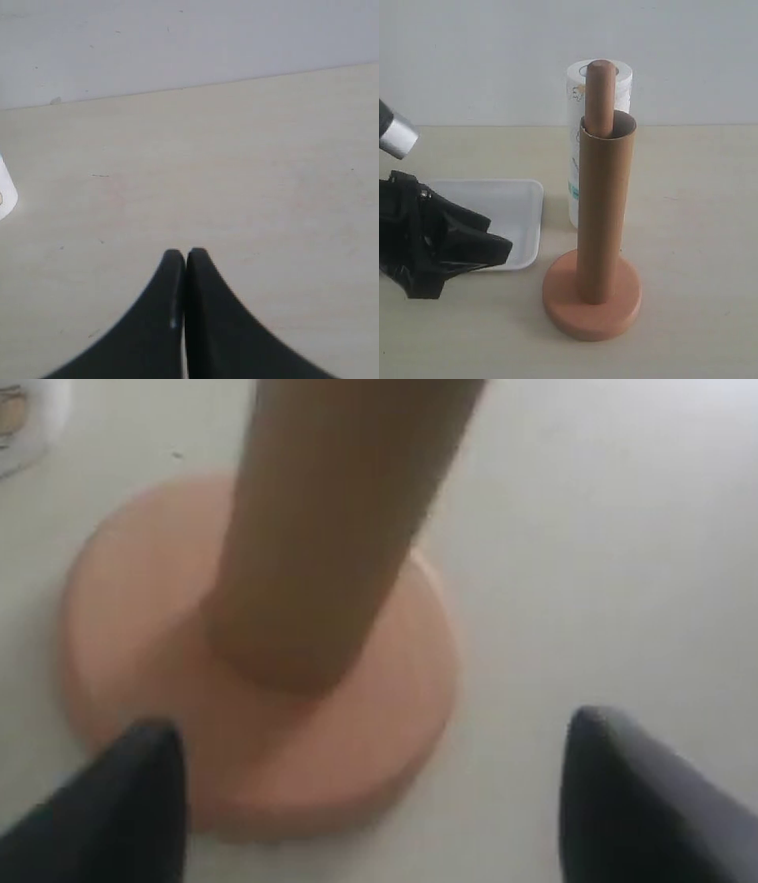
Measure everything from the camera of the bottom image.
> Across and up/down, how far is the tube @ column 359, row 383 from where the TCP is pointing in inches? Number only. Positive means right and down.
[-0.2, -1.4]
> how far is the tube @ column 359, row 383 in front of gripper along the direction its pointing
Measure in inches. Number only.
3.8
